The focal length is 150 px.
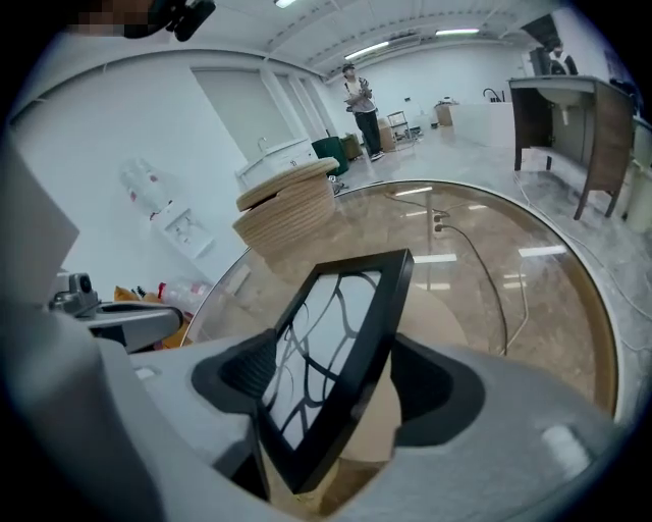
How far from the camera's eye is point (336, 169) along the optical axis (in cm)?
255.6

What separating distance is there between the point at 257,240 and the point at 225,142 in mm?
1968

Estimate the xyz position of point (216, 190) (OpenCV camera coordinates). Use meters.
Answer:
(-1.148, -0.685, 1.311)

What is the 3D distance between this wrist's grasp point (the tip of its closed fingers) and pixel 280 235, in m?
0.208

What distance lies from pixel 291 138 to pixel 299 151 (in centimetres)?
134.4

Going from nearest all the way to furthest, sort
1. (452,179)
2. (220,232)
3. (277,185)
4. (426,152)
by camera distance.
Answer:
(277,185), (452,179), (220,232), (426,152)

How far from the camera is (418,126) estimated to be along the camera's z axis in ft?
12.232

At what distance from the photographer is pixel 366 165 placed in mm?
2370

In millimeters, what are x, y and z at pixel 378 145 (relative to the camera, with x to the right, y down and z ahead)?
(963, -2142, 2512)

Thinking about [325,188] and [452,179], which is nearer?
[325,188]

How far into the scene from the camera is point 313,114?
9.990ft

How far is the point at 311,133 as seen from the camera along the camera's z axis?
3.104 m

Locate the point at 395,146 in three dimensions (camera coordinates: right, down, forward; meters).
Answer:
(1.475, -2.417, 2.796)

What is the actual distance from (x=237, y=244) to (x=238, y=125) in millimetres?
1682

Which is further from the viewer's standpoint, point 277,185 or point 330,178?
point 330,178

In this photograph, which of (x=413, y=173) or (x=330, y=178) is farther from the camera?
(x=330, y=178)

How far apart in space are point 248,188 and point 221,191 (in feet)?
1.090

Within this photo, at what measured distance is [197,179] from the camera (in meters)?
1.131

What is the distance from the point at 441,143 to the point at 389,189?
10.025ft

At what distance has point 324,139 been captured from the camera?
6.706 ft

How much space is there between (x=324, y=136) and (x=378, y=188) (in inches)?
168.36

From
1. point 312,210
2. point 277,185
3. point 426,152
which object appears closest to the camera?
point 277,185

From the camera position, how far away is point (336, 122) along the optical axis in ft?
12.117

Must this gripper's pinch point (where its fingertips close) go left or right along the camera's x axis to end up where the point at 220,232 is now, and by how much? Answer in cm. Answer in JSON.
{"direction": "left", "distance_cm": 108.1}

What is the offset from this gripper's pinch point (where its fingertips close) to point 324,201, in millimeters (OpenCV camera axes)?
(0, -158, 176)

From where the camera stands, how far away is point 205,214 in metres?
1.225
